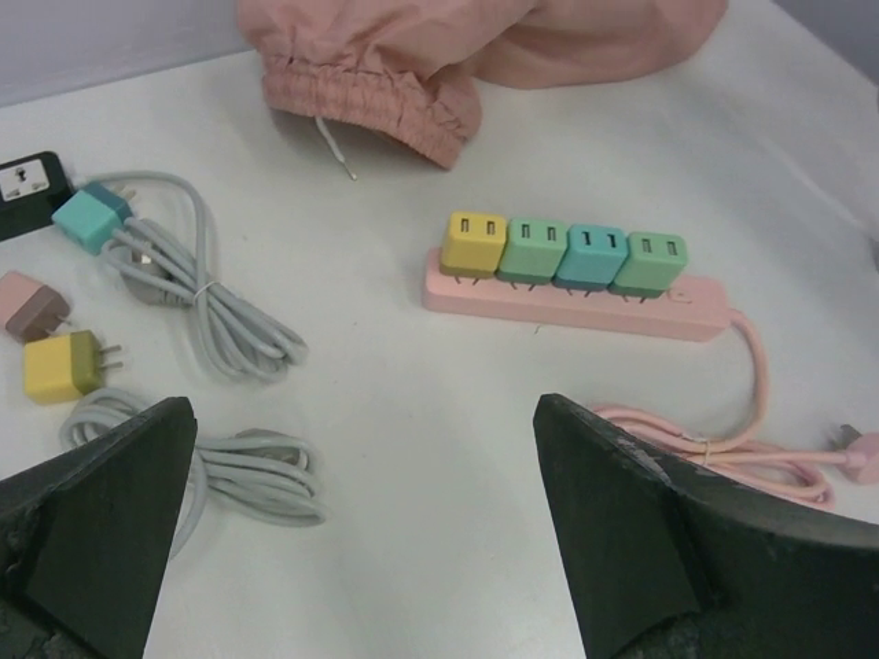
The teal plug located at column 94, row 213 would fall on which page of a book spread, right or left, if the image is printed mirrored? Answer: Right.
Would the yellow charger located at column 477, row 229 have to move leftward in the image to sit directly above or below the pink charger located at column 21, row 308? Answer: Yes.
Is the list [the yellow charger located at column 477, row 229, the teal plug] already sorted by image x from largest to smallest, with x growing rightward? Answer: Yes.
